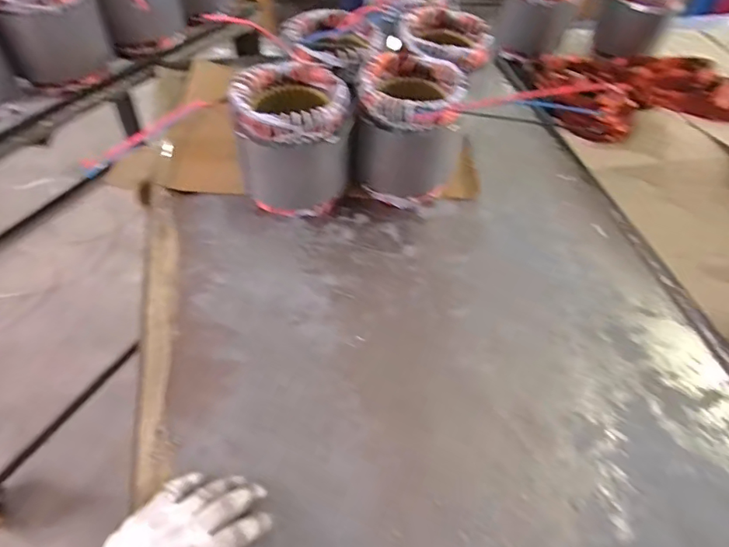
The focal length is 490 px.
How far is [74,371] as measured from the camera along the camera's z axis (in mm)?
1543

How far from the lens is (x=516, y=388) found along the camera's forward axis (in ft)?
1.825

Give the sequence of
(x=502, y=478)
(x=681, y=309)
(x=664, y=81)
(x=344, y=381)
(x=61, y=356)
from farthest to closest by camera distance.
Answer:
(x=61, y=356) > (x=664, y=81) > (x=681, y=309) > (x=344, y=381) > (x=502, y=478)

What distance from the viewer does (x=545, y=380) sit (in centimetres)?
56.4

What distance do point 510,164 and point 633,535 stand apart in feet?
1.809

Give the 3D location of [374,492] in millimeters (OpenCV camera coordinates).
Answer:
(10, 210, 468)

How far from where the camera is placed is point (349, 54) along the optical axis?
67.6 cm

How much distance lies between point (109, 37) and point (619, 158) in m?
0.921

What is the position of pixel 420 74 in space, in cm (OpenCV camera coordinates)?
(8.0, -28.1, 69.3)

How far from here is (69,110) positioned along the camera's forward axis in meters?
0.815

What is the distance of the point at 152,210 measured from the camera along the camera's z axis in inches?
26.90

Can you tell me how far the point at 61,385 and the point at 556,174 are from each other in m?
1.523

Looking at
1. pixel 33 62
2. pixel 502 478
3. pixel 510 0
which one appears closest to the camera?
pixel 502 478

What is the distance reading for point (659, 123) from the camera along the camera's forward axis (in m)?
0.940

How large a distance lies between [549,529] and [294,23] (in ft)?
2.399

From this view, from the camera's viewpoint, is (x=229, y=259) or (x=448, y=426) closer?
(x=448, y=426)

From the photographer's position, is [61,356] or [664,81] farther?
[61,356]

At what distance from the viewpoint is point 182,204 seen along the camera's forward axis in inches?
27.27

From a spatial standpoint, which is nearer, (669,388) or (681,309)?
(669,388)

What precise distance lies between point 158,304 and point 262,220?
18.5cm

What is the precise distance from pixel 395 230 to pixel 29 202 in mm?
1865

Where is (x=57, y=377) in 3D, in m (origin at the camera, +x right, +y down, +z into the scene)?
(-0.954, 0.323, 1.524)

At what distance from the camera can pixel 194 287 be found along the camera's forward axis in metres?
0.610
